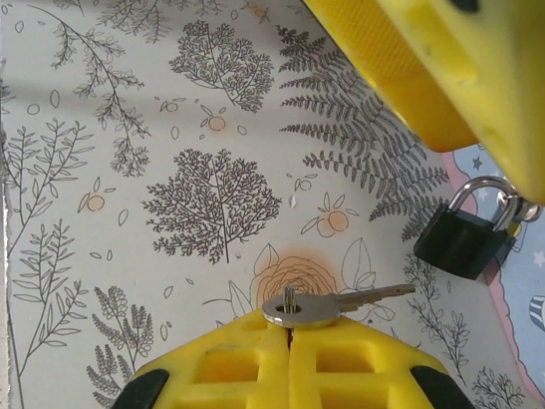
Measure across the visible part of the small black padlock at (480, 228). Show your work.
Physical span ≈ 4.0 cm
Opposite edges: (438, 206), (512, 246)
Apparent span = √((512 − 438)² + (246 − 206)²) = 84 px
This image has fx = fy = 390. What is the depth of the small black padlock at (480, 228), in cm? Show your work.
Depth = focal length × physical span ÷ apparent span = 390 × 4.0 ÷ 84 = 18.6 cm
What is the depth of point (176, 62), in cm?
22.5
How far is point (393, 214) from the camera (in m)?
0.202
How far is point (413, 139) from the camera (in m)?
0.230
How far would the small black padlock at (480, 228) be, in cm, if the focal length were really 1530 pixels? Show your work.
Depth = focal length × physical span ÷ apparent span = 1530 × 4.0 ÷ 84 = 72.9 cm
